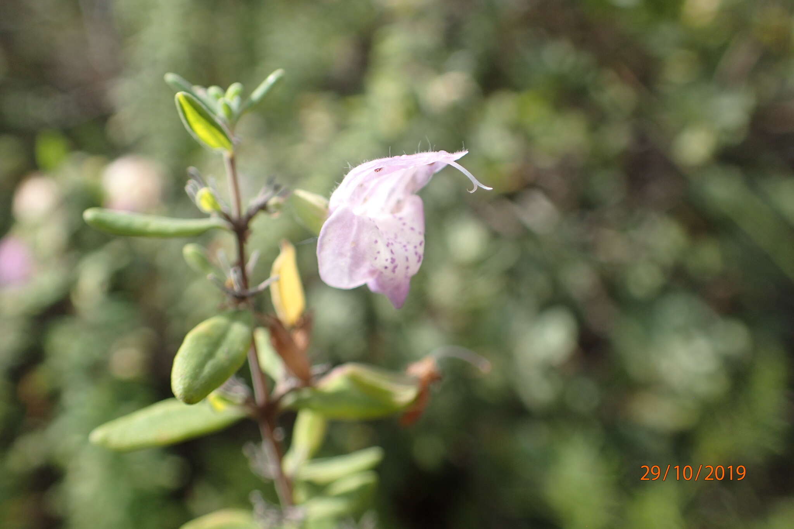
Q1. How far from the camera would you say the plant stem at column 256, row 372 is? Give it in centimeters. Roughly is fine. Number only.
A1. 7

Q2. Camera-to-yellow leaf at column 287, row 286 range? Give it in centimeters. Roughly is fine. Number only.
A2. 7

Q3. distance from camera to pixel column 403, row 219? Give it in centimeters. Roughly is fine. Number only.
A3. 6

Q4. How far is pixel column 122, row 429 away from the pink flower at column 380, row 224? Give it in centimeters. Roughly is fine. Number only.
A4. 3

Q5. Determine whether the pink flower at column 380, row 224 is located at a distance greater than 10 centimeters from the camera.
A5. No.

